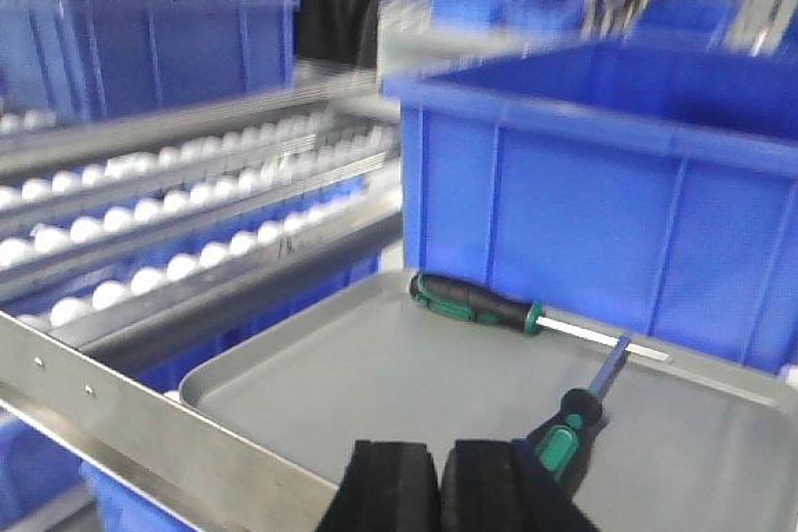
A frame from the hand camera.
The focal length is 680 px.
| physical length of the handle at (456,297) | 10.8 centimetres |
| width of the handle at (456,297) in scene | 2.8 centimetres |
